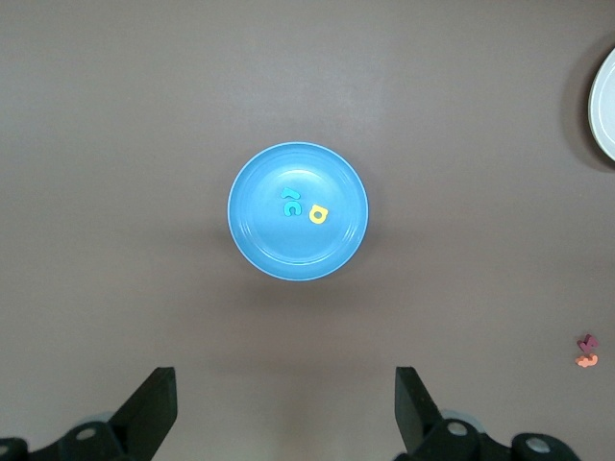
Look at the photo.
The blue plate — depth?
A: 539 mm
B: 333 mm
A: 539 mm

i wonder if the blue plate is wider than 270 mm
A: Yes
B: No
B: No

